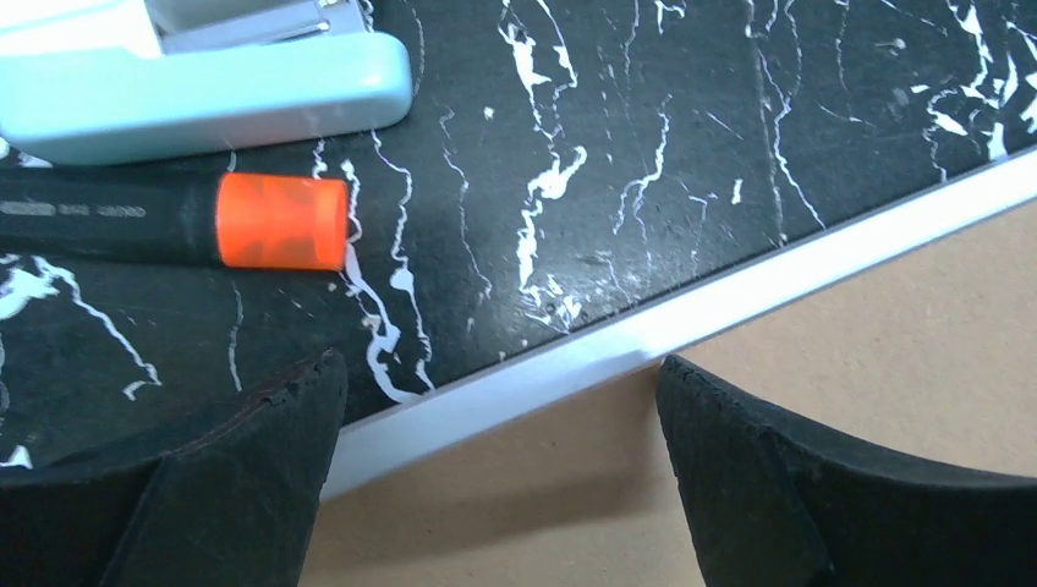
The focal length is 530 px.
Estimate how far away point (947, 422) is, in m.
0.175
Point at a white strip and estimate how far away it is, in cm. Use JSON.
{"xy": [401, 434], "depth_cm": 15.4}
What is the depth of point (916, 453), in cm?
17.2
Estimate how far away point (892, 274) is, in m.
0.171
